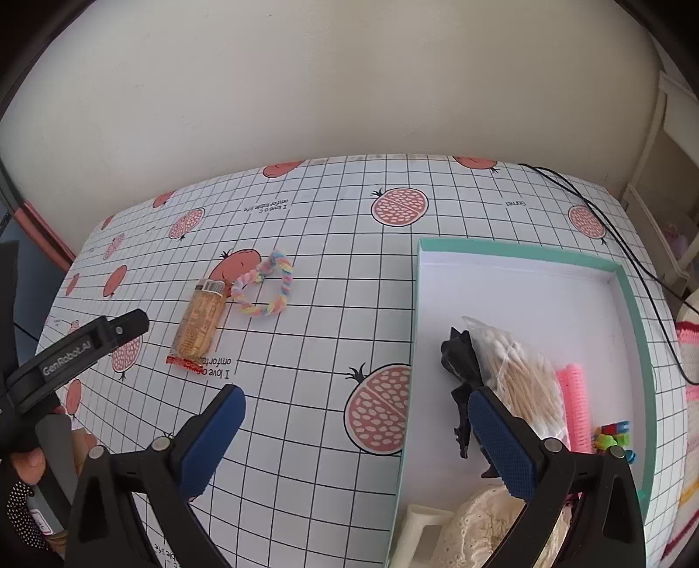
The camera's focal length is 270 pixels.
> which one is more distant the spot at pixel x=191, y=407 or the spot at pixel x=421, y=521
The spot at pixel x=191, y=407
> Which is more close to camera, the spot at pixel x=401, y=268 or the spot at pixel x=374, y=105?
The spot at pixel x=401, y=268
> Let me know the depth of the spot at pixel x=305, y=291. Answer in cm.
24.9cm
